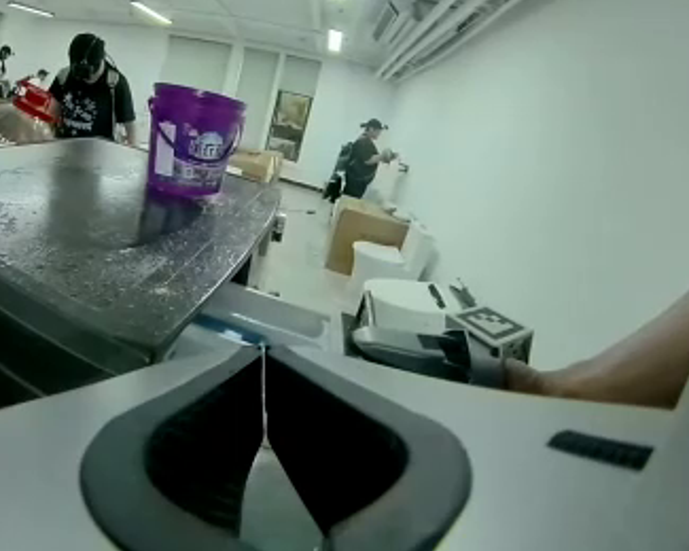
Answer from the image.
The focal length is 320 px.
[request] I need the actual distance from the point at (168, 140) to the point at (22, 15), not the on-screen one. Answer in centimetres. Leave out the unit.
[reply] 599.6
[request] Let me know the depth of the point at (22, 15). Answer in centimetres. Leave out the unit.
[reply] 217.5
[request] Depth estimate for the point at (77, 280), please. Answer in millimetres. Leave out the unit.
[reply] 195
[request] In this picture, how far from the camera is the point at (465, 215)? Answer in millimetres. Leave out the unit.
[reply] 2434
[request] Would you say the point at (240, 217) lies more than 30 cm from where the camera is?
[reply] yes
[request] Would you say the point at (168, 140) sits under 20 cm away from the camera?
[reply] no
